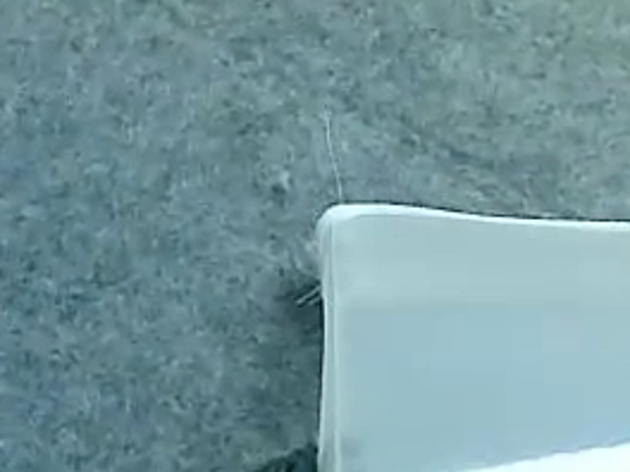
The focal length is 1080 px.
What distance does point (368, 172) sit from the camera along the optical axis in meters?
0.315

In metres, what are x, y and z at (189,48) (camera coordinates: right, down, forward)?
(-0.038, -0.057, 0.337)

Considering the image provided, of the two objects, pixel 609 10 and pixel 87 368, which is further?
pixel 609 10

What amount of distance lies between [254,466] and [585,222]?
4.41 inches

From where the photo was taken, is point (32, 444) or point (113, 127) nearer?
point (32, 444)

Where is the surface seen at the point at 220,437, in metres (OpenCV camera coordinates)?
(-0.026, 0.055, 0.290)

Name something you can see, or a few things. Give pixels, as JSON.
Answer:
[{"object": "clear pouch", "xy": [593, 339]}]

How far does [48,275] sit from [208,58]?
0.082 metres

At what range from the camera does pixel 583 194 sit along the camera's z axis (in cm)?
30.4

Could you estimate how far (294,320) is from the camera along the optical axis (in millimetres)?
300

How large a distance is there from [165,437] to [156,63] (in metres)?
0.117

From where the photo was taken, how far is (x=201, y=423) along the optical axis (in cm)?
29.2

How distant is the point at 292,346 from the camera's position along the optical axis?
0.297 metres

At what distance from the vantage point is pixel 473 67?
32.3cm

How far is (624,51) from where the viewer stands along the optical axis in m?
0.320

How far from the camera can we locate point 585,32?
1.062 feet

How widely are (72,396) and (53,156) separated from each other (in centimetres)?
7.5

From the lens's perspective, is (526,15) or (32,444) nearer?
(32,444)
